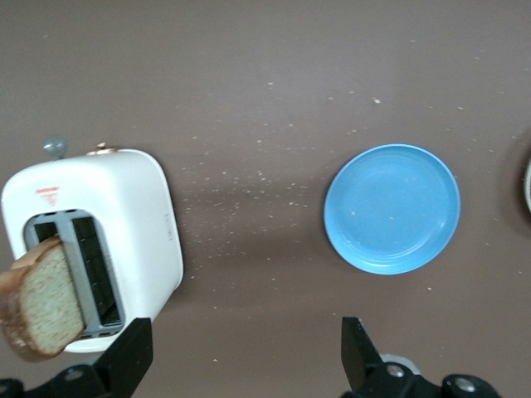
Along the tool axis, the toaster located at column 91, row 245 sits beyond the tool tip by 0.200 m.
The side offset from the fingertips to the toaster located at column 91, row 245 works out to 0.191 m to the left.
